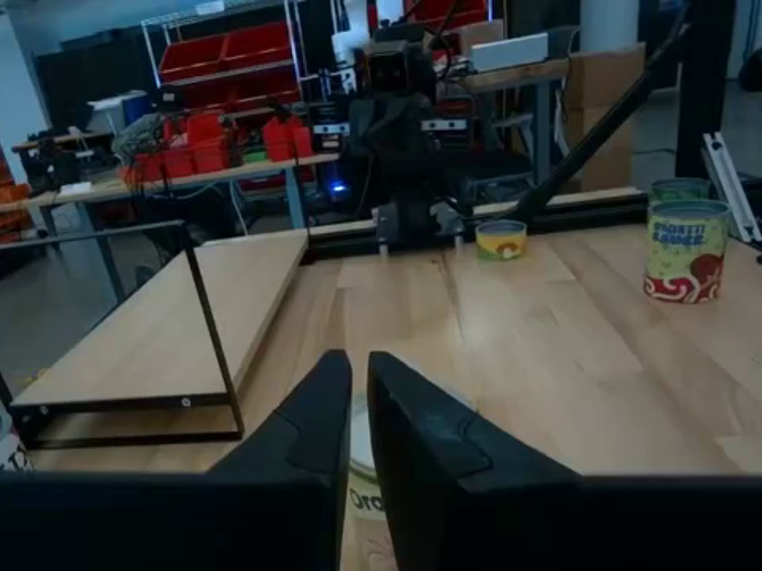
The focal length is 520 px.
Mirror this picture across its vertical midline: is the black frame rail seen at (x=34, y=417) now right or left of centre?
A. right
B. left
A.
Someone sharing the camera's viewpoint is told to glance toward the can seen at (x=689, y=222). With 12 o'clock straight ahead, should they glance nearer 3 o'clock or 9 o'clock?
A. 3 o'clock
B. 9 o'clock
A.
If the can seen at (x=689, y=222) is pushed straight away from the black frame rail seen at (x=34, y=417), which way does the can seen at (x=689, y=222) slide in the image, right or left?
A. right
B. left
A.
